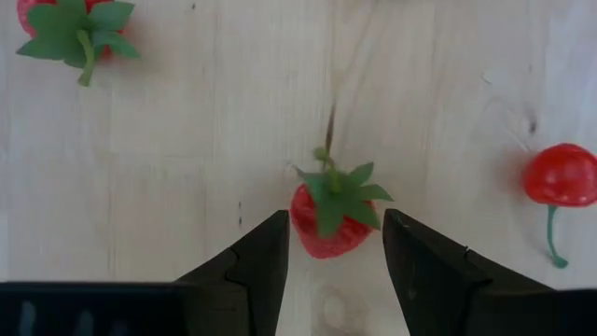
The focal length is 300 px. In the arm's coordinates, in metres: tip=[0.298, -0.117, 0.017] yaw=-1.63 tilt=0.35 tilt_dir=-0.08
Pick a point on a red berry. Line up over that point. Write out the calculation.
Red berry: pixel (322, 247)
Going straight down, the gripper lands at: (329, 223)
Gap right in the image ≈ -0.003 m
Gap up in the image ≈ -0.007 m
Image right, in the arm's axes = (cos(yaw), sin(yaw)) = (cos(-1.63), sin(-1.63)) = (-0.059, -0.998)
Image up, in the arm's axes = (-sin(yaw), cos(yaw)) = (0.998, -0.059)
Move = gap right × image right + gap up × image up = -0.003 × (-0.059, -0.998) + (-0.007) × (0.998, -0.059) = (-0.007, 0.003) m
Goal = tip + move = (0.298, -0.117) + (-0.007, 0.003) = (0.291, -0.114) m
Distance to move = √((-0.007)² + 0.003²) = 0.008 m
Lined up before the move (within 0.02 m)? 0.008 < 0.02, so yes
